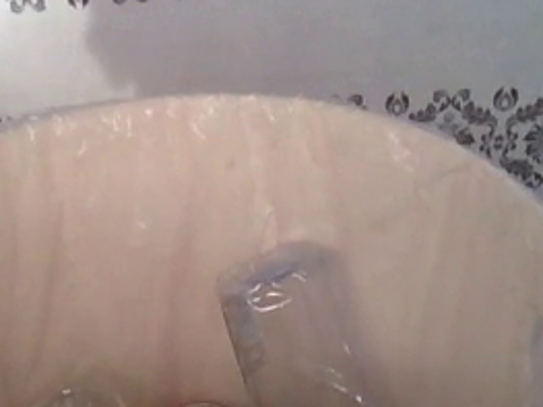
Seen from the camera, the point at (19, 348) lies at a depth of 38.0 centimetres.
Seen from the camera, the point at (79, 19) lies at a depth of 47.0 centimetres.
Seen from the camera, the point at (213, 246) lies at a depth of 39.6 centimetres.
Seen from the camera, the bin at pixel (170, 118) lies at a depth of 36.6 centimetres.
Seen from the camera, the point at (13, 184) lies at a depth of 35.2 centimetres.
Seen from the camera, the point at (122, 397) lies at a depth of 42.1 centimetres.
